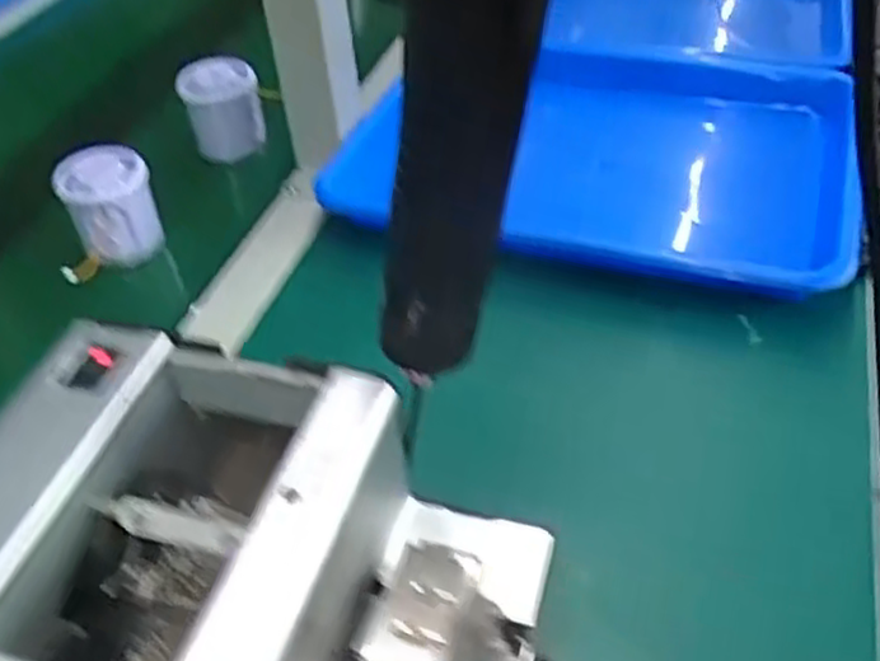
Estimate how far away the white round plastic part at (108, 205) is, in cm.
60.2
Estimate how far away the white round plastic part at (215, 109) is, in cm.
68.8
